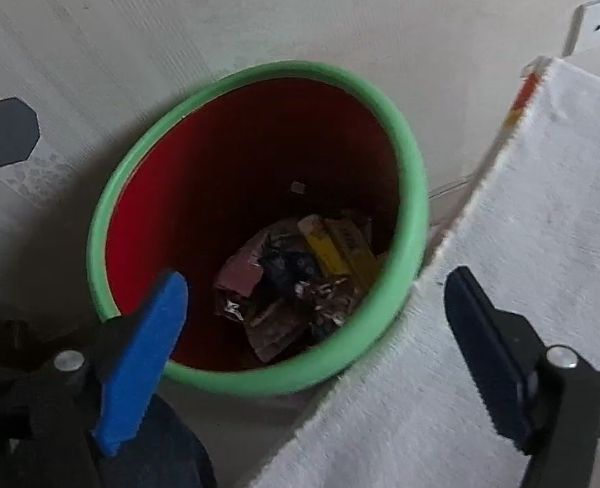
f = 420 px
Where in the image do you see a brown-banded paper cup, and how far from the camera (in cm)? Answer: I'd need a view that shows the brown-banded paper cup, and this one doesn't.
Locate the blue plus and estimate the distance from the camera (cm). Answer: No blue plus in view, so I can't say.
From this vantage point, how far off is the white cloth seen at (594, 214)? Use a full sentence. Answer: From where the picture was taken, the white cloth seen at (594, 214) is about 23.4 cm away.
